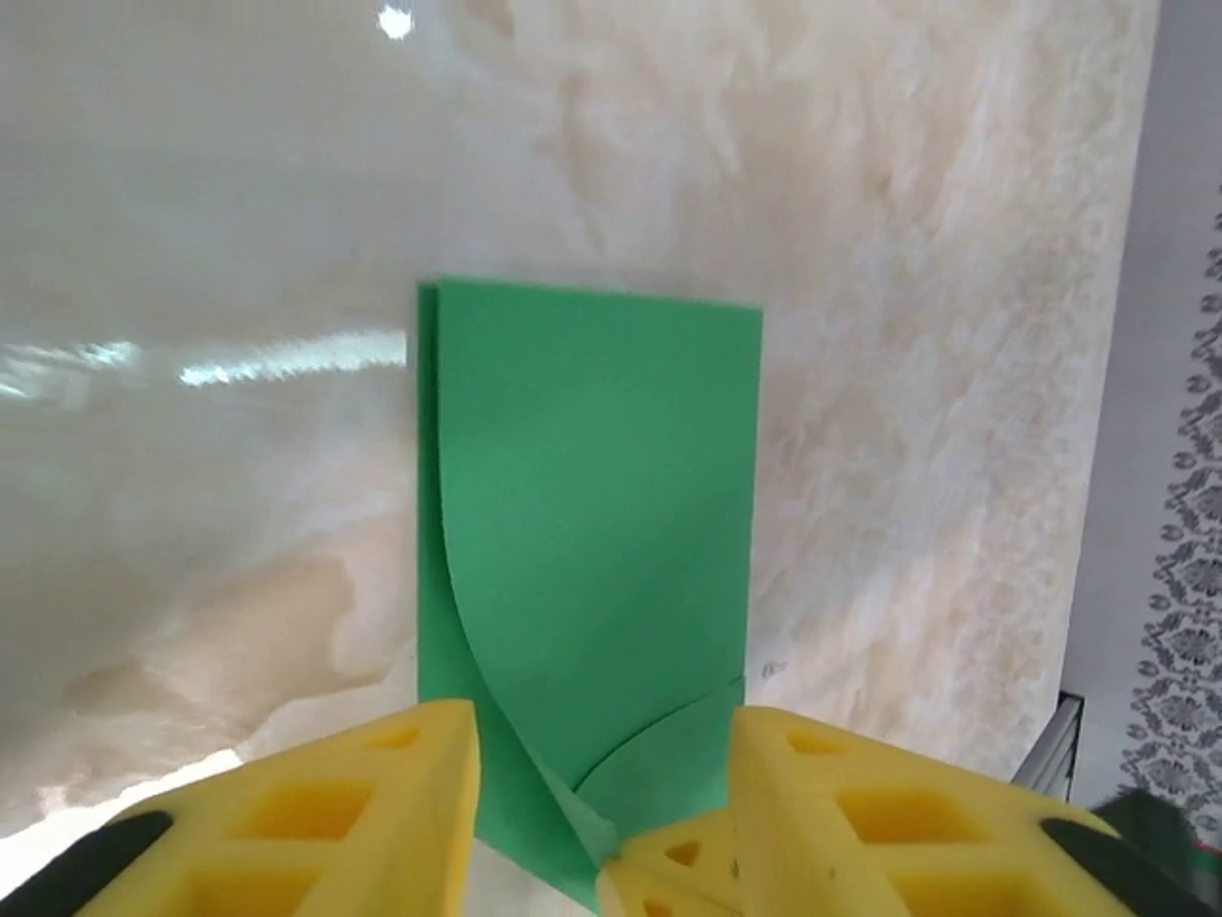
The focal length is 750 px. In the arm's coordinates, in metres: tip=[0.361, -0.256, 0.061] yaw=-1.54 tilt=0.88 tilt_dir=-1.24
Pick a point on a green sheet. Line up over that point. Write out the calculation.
Green sheet: at (587, 419)
Spot straight below the gripper: (381, 625)
Offset right in the picture: about 0.047 m
Offset up in the picture: about 0.030 m
Picture right, in the arm's axes = (cos(yaw), sin(yaw)) = (cos(-1.54), sin(-1.54)) = (0.031, -1.000)
Picture up, in the arm's axes = (-sin(yaw), cos(yaw)) = (1.000, 0.031)
Move = offset right * picture right + offset up * picture up = 0.047 * (0.031, -1.000) + 0.030 * (1.000, 0.031) = (0.031, -0.046) m
Target = tip + move = (0.361, -0.256) + (0.031, -0.046) = (0.392, -0.302) m
Length of the move = sqrt(0.031^2 + (-0.046)^2) = 0.055 m
Lined up already (within 0.02 m)? 0.055 >= 0.02, so no
